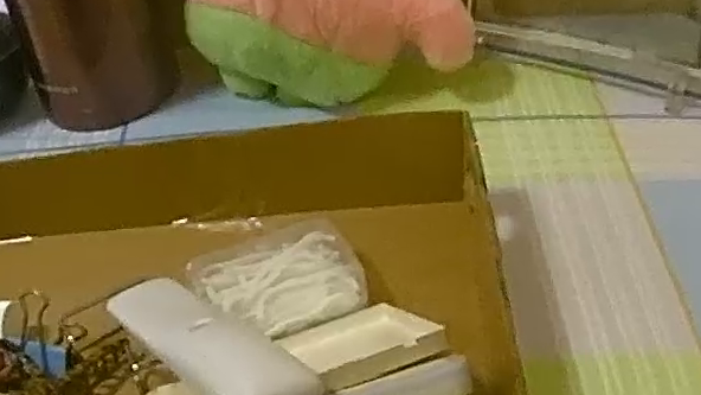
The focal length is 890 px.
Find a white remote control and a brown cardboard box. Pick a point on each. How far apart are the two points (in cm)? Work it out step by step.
White remote control: pixel (253, 382), depth ~ 34.1 cm
Brown cardboard box: pixel (76, 227), depth ~ 54.8 cm
Difference across the image ~ 13.6 cm
Depth difference = 54.8 - 34.1 = 20.7 cm
Distance = sqrt(difference across the image**2 + depth difference**2) = sqrt(13.6**2 + 20.7**2) = 24.8 cm
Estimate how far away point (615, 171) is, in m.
0.52
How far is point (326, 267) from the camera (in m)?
0.46
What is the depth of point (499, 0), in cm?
60.5
